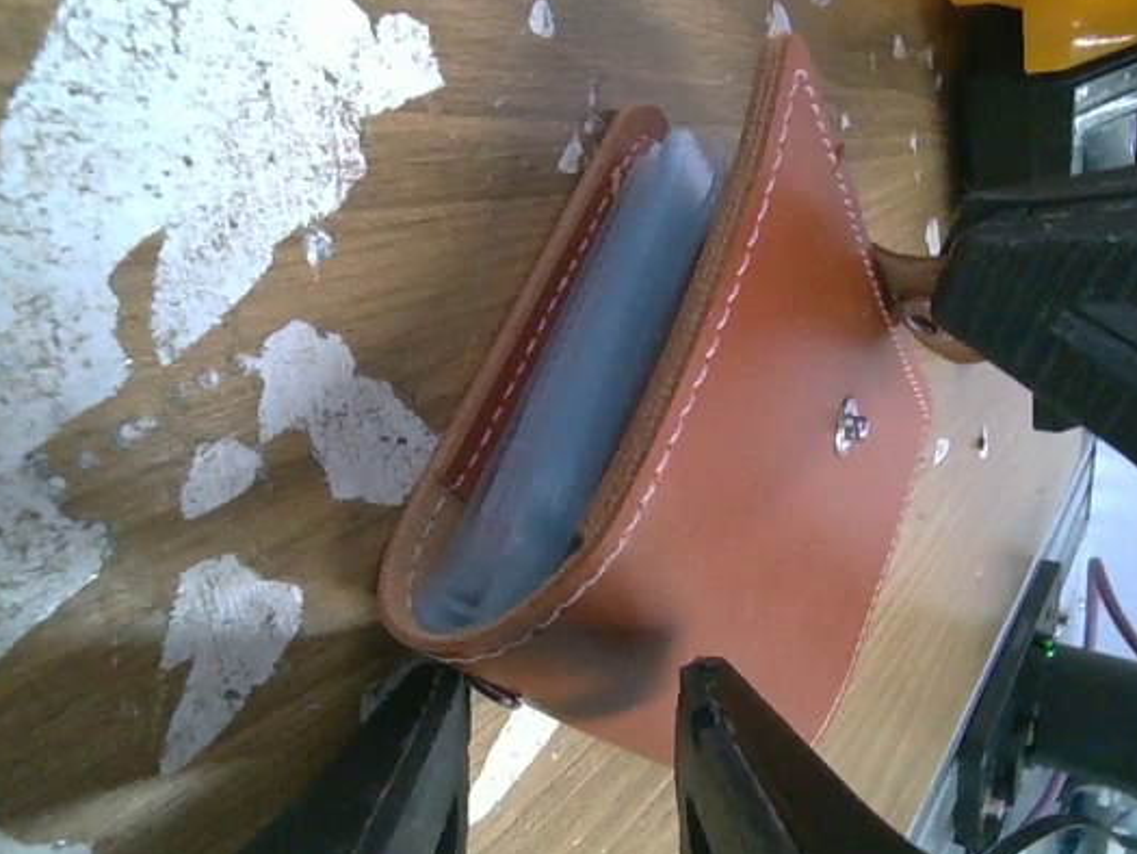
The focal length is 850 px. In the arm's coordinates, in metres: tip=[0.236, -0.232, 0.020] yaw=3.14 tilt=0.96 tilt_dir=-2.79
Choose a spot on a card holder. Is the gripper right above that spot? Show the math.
Card holder: pixel (737, 529)
Going straight down, the gripper lands at: (570, 712)
Offset right in the image ≈ 0.020 m
Offset up in the image ≈ 0.018 m
Image right, in the arm's axes = (cos(yaw), sin(yaw)) = (cos(3.14), sin(3.14)) = (-1.000, 0.002)
Image up, in the arm's axes = (-sin(yaw), cos(yaw)) = (-0.002, -1.000)
Move = offset right × image right + offset up × image up = 0.020 × (-1.000, 0.002) + 0.018 × (-0.002, -1.000) = (-0.020, -0.018) m
Goal = tip + move = (0.236, -0.232) + (-0.020, -0.018) = (0.216, -0.250) m
Distance to move = √((-0.020)² + (-0.018)²) = 0.027 m
Lined up (within 0.02 m)? 0.027 ≥ 0.02, so no
